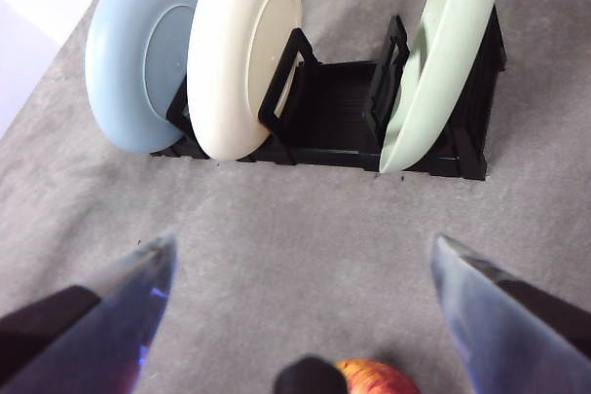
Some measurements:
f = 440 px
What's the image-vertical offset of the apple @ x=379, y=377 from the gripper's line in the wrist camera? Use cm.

13.2 centimetres down

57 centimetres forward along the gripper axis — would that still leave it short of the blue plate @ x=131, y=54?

No

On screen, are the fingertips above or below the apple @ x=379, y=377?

Above

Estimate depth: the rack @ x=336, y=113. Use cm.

~44.0 centimetres

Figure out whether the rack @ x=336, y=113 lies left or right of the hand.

Right

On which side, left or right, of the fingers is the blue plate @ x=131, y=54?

Left

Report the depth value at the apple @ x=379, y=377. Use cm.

~24.9 centimetres

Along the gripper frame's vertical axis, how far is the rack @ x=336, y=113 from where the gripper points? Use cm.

4.3 centimetres down

